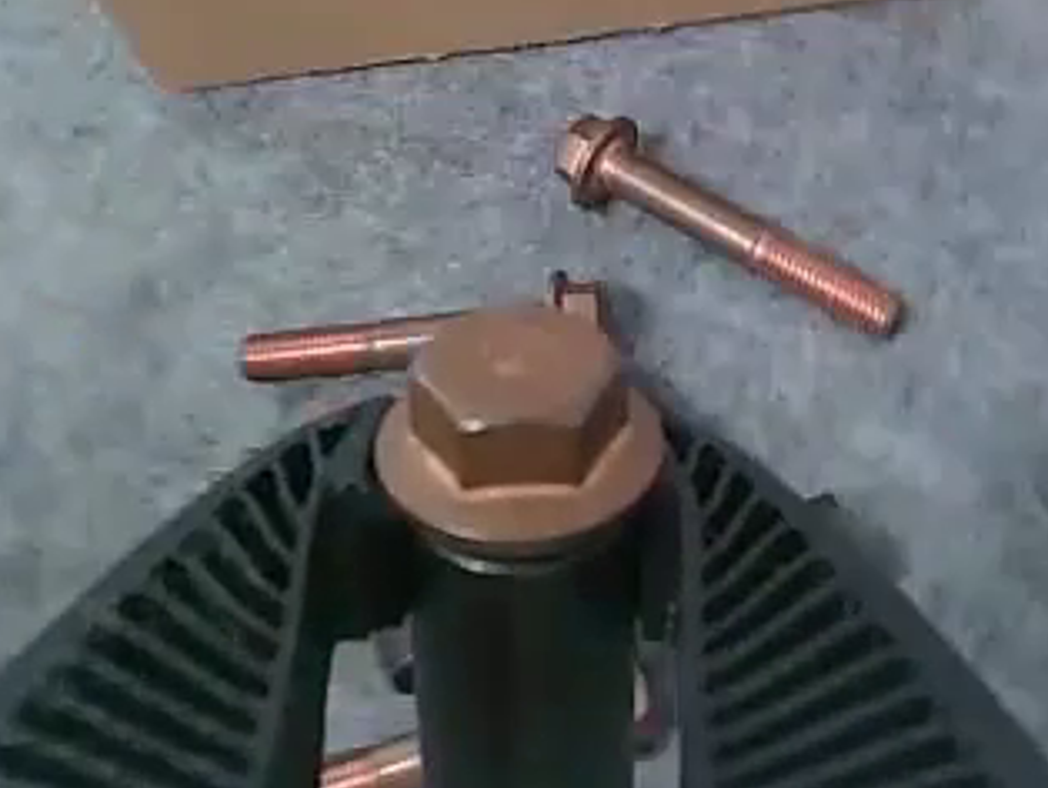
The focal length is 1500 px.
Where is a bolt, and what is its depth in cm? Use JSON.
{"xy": [602, 158], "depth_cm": 30.2}
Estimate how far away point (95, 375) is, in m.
0.310
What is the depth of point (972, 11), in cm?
32.4
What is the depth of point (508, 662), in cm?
12.0
